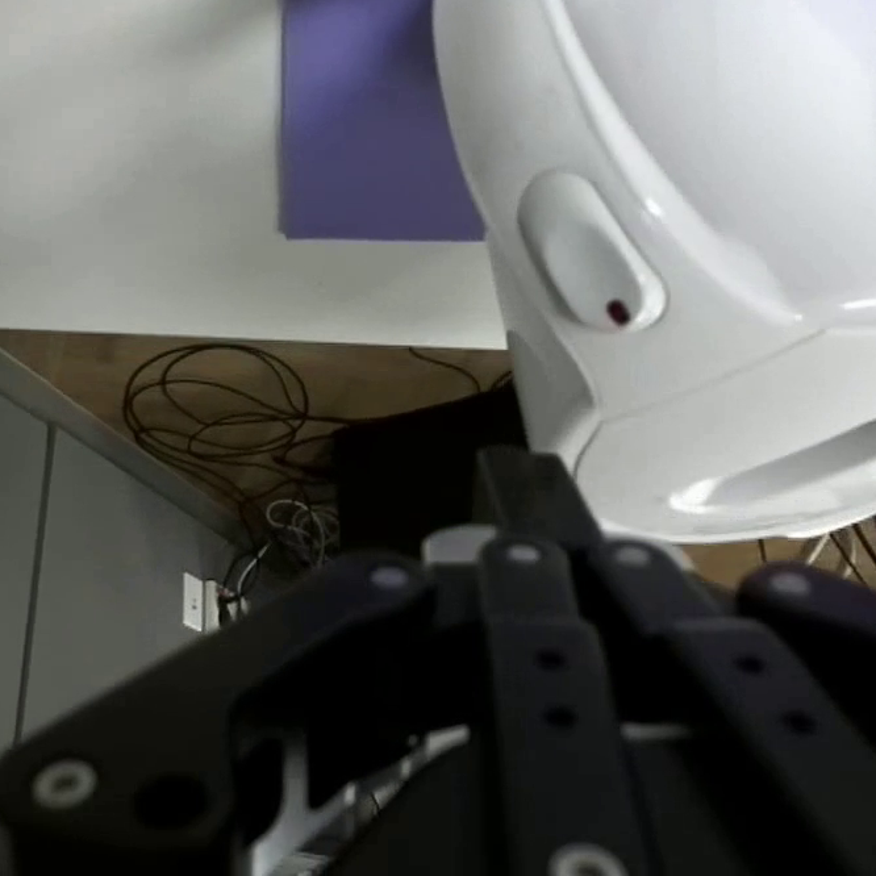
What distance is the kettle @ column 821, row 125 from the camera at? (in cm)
21.0cm.

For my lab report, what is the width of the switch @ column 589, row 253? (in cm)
1.7cm.

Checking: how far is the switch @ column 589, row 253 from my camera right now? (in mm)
189mm.

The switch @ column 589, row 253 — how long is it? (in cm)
3.6cm.

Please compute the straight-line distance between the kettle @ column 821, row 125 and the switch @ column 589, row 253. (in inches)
2.7in.

